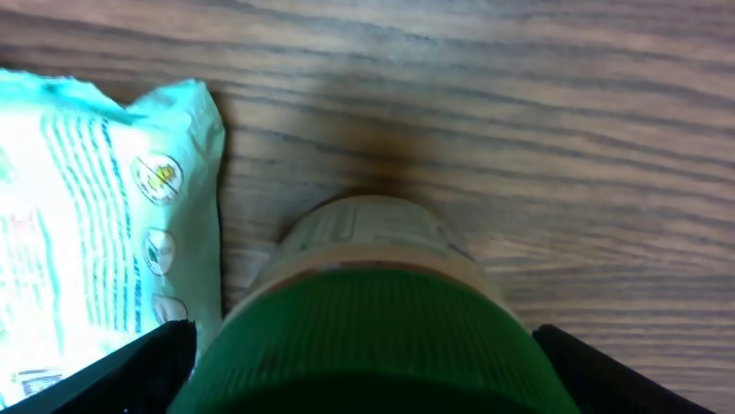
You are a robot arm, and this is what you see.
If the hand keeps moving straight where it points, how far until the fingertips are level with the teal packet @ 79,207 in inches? around 0.6 inches
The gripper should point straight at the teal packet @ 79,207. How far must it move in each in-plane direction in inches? left by 2.9 inches; up by 1.2 inches
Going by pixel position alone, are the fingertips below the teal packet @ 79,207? yes
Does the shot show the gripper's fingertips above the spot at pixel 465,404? yes
